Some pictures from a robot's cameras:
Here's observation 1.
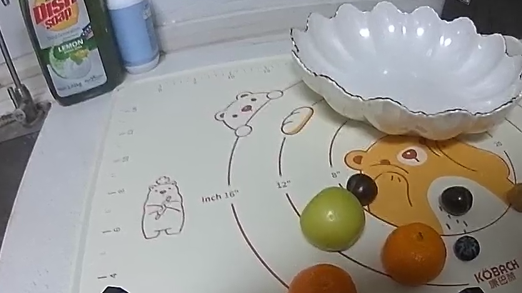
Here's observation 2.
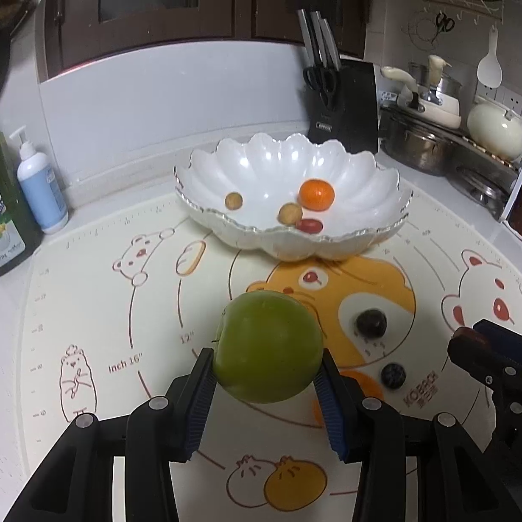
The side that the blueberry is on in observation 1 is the right.
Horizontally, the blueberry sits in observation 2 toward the right.
